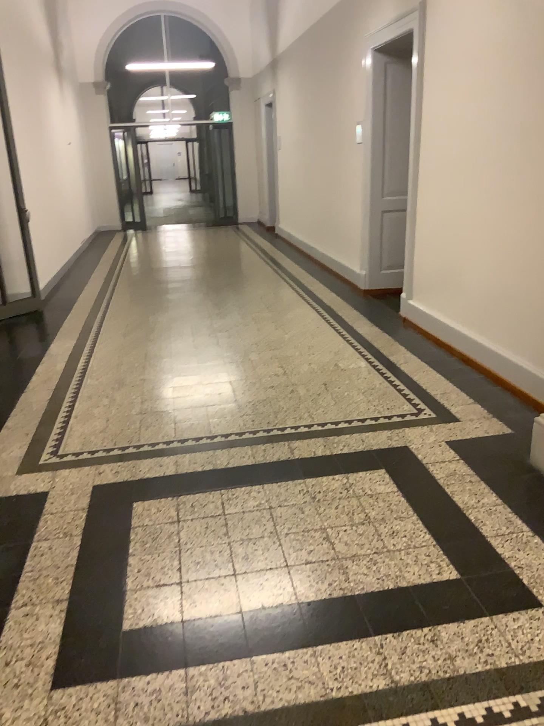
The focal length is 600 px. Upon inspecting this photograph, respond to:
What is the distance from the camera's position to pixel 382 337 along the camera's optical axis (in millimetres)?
4879

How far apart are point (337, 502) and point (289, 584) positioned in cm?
57

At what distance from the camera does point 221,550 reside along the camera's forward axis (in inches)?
94.1

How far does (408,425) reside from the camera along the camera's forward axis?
3.38 metres

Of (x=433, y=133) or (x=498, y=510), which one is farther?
(x=433, y=133)

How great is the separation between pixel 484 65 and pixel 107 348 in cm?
339

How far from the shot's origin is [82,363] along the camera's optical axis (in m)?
4.59

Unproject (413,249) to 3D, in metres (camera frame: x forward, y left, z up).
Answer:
(4.91, -1.16, 0.86)

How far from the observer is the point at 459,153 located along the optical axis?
4.28m

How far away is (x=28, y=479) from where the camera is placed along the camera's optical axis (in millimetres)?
2988

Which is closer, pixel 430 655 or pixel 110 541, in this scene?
pixel 430 655

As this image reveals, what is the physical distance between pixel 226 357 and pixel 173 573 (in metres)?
2.45

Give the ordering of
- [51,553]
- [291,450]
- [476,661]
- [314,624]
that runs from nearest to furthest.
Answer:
[476,661]
[314,624]
[51,553]
[291,450]

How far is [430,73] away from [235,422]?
3002 millimetres

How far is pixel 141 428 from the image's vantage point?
3.49m

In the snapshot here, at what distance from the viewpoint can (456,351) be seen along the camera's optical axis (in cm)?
449

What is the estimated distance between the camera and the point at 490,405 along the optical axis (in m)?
3.55

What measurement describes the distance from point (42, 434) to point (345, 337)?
2.47 metres

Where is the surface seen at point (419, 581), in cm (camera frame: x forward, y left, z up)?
(217, -53, -81)

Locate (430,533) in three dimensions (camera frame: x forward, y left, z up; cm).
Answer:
(243, -65, -72)

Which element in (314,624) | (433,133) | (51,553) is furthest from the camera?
(433,133)

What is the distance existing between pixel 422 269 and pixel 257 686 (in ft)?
12.3
